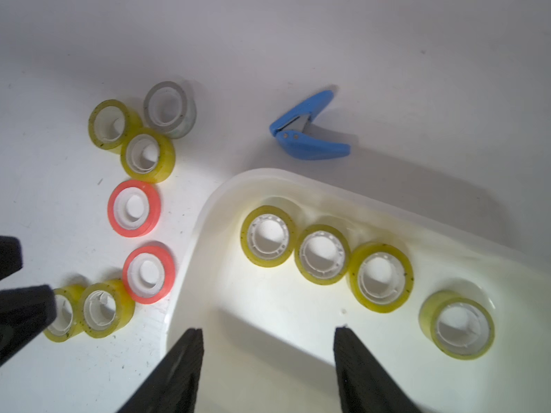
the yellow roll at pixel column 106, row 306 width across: 51 millimeters
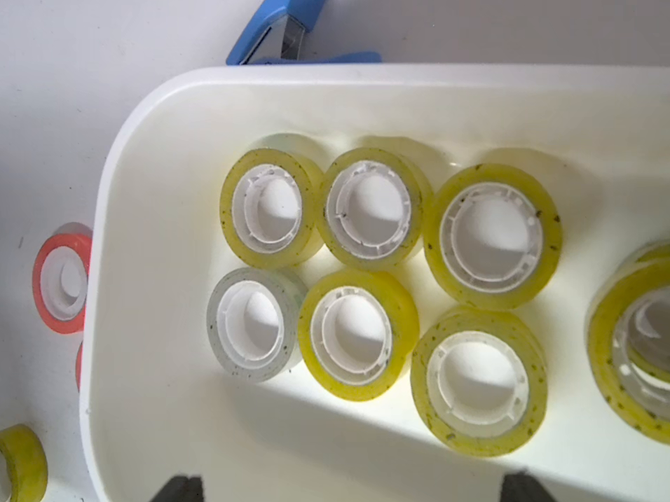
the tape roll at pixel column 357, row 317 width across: 49 millimeters
